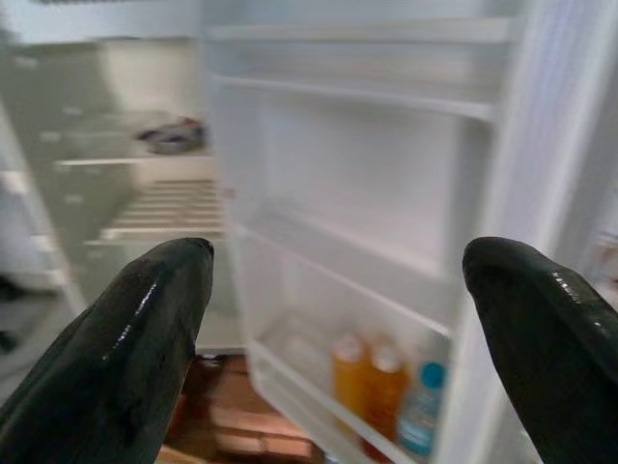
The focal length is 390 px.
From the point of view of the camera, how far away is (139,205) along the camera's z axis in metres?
0.879

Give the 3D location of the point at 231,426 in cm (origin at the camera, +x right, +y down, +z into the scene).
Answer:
(-16.0, 40.5, 78.9)

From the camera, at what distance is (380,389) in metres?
0.492

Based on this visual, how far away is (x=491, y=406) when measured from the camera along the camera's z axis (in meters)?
0.330

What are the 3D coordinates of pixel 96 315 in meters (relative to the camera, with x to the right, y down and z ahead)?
(-0.035, 0.014, 0.063)

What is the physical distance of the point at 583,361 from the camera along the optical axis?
6.1 cm

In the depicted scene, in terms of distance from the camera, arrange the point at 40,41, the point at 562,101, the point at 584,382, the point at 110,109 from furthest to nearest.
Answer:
the point at 110,109 → the point at 40,41 → the point at 562,101 → the point at 584,382

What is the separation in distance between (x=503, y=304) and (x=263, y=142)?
0.443m

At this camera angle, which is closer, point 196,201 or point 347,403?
point 347,403

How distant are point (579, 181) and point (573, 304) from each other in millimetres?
211

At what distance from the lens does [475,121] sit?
12.03 inches

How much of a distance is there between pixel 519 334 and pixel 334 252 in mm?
374

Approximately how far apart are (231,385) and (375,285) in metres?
0.551

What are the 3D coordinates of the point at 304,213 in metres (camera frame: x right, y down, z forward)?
(-0.007, -0.018, 0.512)

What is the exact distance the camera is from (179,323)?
0.077 m

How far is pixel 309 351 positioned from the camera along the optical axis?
2.052 ft

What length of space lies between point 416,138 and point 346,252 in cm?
15.7

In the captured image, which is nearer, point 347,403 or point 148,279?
point 148,279

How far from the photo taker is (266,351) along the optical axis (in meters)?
0.619

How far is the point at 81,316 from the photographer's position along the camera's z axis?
0.065 meters

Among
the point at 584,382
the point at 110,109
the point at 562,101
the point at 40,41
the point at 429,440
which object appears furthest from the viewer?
the point at 110,109

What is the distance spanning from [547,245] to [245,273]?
1.310 feet

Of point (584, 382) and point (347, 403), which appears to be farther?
point (347, 403)
